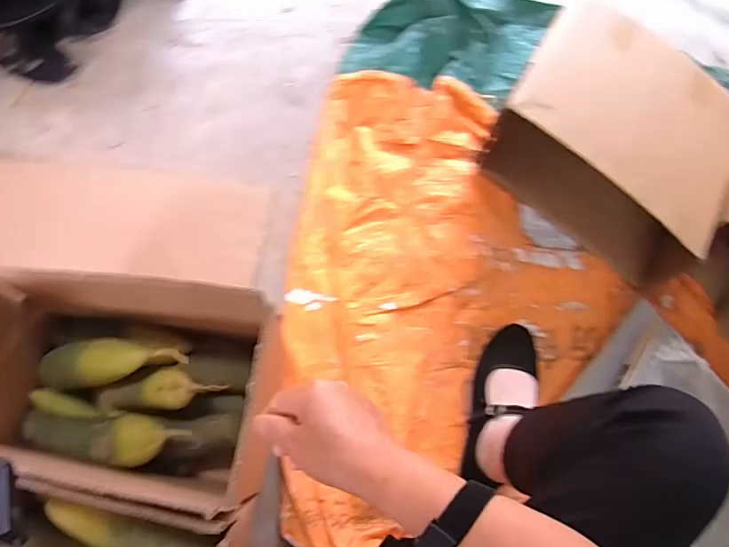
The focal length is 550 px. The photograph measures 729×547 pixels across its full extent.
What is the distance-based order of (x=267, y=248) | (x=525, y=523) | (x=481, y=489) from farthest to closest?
(x=267, y=248) → (x=481, y=489) → (x=525, y=523)

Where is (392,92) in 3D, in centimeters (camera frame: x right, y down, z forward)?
(5.1, -30.1, 87.9)

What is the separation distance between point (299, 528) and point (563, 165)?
0.695 meters

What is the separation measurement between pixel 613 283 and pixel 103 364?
0.772 metres

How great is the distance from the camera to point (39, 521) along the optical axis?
1.729ft

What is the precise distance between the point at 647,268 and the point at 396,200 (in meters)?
0.447

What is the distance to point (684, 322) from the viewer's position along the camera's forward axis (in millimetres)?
839

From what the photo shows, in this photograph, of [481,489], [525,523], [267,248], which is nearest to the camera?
[525,523]

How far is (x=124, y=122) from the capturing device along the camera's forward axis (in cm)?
87.1

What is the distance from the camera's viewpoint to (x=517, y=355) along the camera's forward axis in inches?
29.74

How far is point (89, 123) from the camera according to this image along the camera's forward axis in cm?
87.0

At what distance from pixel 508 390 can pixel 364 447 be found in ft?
1.348

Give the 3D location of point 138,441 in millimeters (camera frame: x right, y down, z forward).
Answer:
(-251, 184, 552)

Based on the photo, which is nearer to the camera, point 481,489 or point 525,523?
point 525,523

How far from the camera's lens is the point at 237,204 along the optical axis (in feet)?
2.693

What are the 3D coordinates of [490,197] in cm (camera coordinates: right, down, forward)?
(20.1, -12.4, 85.6)

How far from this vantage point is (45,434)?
561 millimetres

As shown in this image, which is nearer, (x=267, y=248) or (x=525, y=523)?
(x=525, y=523)

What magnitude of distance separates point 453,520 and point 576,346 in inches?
22.41

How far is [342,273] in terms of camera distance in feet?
2.627

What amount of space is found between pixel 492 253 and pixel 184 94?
1.903 feet

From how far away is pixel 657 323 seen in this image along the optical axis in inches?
29.08
